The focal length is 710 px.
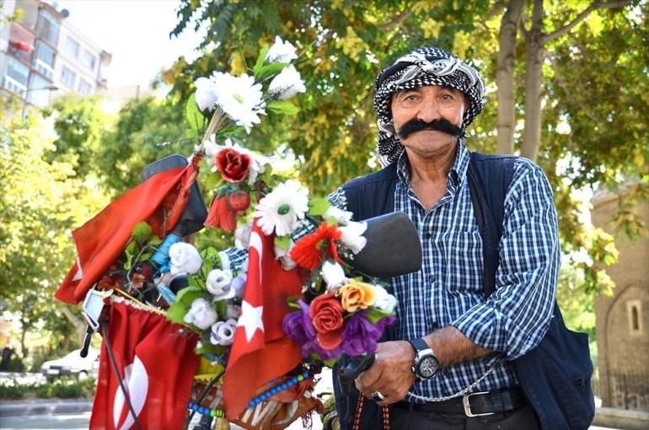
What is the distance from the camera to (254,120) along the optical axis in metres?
1.86

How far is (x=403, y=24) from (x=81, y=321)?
25.1 meters

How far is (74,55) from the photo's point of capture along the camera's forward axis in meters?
68.1

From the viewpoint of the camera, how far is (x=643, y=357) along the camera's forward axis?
20.4 m

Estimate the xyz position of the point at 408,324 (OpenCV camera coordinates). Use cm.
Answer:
(29, 37, 243)

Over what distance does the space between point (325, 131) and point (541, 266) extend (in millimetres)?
7034

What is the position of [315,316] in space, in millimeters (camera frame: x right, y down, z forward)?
(-21, 238, 1664)

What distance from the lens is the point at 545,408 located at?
2.19 m

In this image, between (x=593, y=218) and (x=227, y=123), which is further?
(x=593, y=218)

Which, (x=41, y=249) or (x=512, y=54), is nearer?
(x=512, y=54)

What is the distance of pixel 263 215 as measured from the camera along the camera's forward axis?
5.75ft

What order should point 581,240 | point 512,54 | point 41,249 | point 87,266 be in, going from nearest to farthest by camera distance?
1. point 87,266
2. point 512,54
3. point 581,240
4. point 41,249

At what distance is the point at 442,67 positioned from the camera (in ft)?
8.29

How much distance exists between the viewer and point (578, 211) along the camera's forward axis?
10.9 meters

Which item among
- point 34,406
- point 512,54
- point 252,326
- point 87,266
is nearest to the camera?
point 252,326

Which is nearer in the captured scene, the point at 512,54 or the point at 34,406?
the point at 512,54

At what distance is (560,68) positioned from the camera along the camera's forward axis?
428 inches

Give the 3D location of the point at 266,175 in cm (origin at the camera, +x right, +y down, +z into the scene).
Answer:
(-15, -10, 180)

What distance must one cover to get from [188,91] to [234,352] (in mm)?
7549

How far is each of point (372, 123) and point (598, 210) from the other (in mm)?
13868

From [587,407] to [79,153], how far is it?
95.3 feet

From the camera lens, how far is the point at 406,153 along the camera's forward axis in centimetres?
279

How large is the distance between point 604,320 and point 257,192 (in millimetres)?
22104
